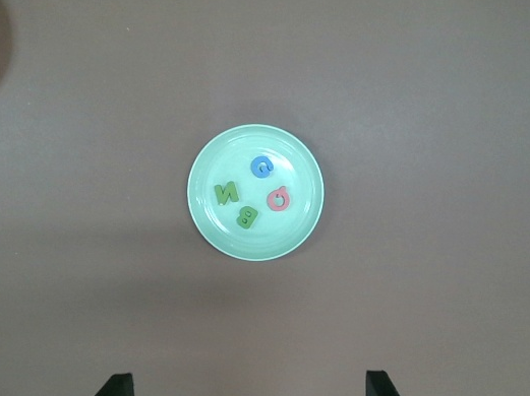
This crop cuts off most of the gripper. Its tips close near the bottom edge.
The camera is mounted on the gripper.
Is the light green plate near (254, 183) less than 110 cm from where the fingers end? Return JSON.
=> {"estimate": true}
